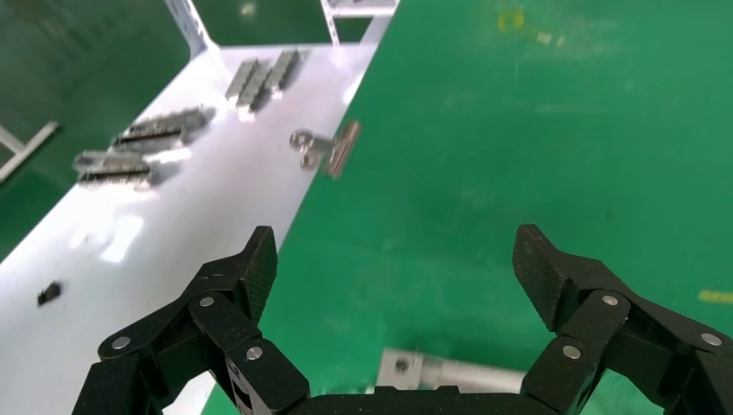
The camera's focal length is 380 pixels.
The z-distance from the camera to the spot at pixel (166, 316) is 10.2 cm.
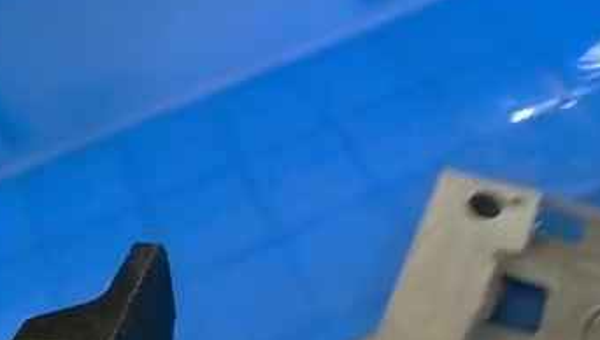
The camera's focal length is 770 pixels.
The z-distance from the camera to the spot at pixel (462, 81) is 31.4 cm.
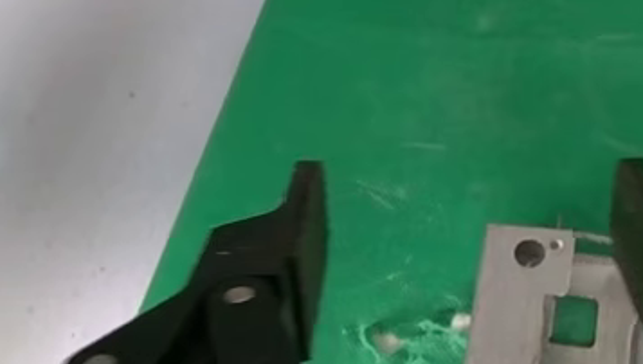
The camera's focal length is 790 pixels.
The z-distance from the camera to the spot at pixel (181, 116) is 43.2 cm.
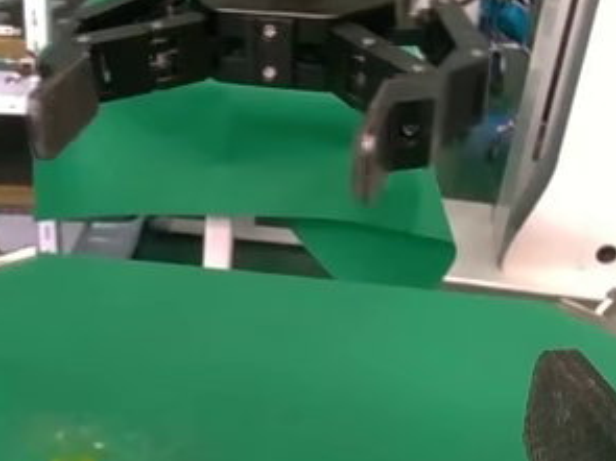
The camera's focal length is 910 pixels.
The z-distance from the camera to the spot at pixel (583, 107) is 184.4 cm.
